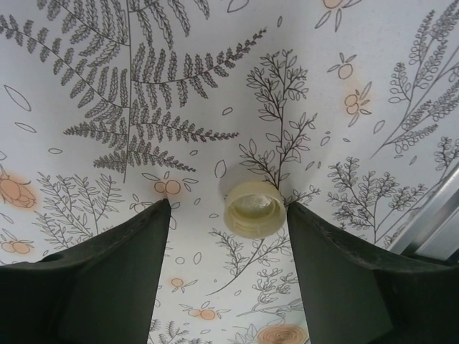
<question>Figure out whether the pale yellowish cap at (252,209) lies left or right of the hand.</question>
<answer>The answer is right.</answer>
